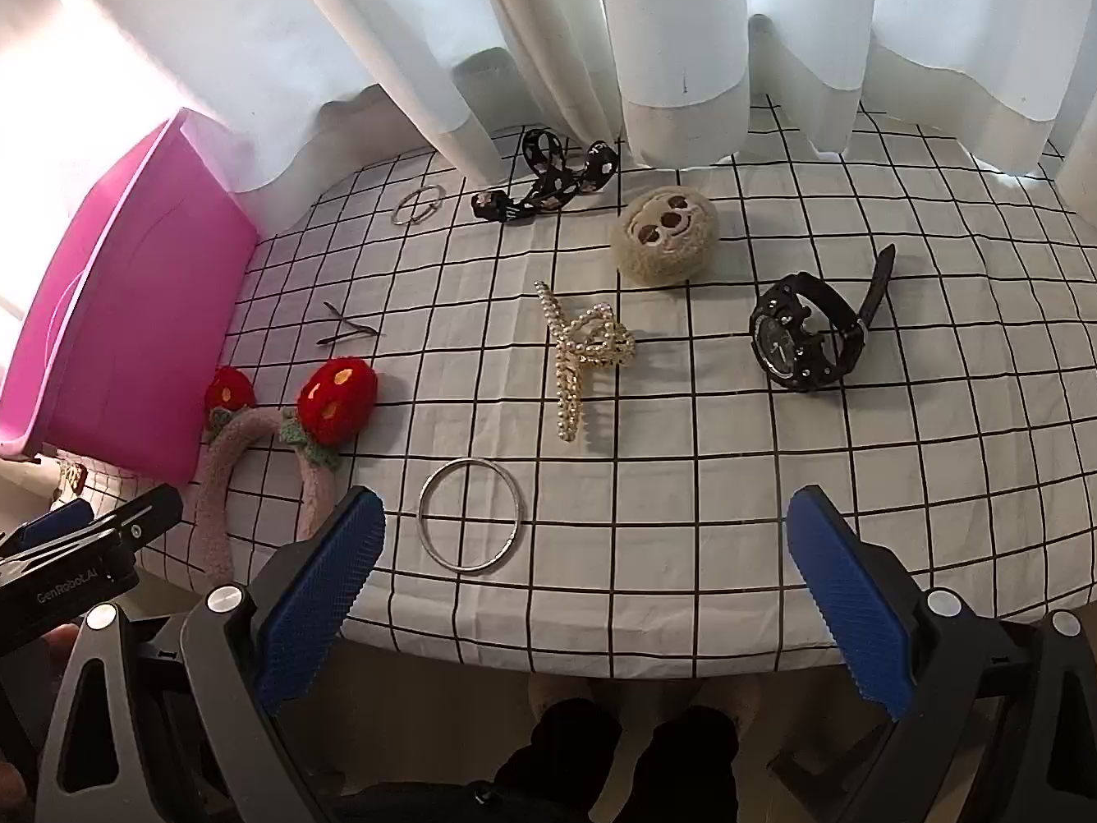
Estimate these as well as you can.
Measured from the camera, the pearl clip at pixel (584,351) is 30 centimetres away.
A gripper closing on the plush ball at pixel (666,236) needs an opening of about 7 centimetres.
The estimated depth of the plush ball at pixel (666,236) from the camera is 31 centimetres.
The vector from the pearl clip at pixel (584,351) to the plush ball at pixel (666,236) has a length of 9 centimetres.
